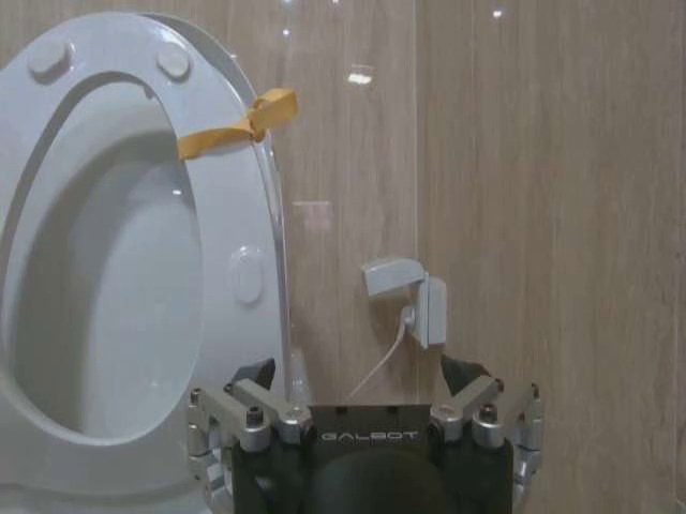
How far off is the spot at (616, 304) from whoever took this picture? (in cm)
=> About 34.4 cm.
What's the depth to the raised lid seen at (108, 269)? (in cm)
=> Depth: 44.9 cm.
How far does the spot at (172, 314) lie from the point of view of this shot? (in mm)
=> The spot at (172, 314) sits about 449 mm away.
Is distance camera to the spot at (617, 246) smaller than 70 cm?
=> yes
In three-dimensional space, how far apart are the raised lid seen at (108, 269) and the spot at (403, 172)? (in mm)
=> approx 578 mm
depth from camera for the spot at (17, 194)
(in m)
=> 0.362 m from the camera.
